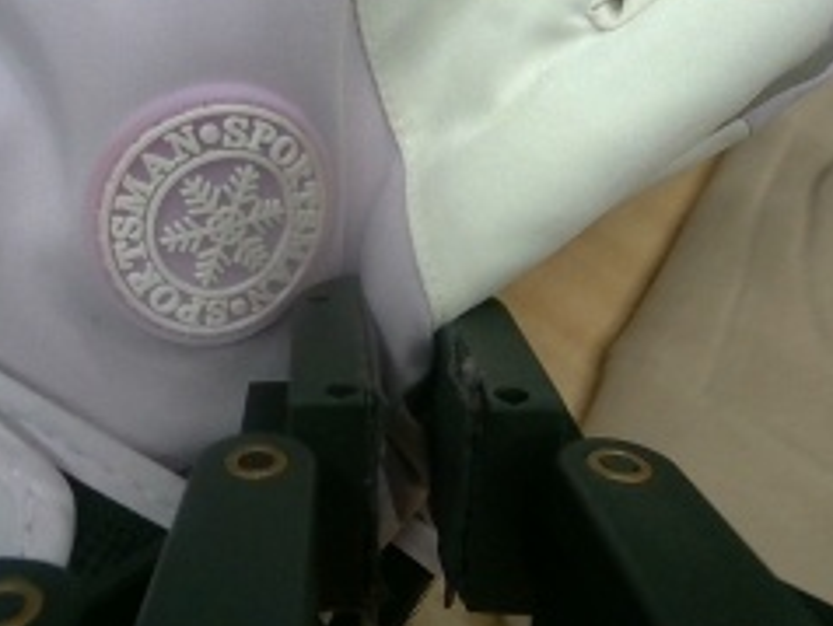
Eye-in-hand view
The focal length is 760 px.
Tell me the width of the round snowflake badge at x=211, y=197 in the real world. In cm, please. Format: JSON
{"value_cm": 2.7}
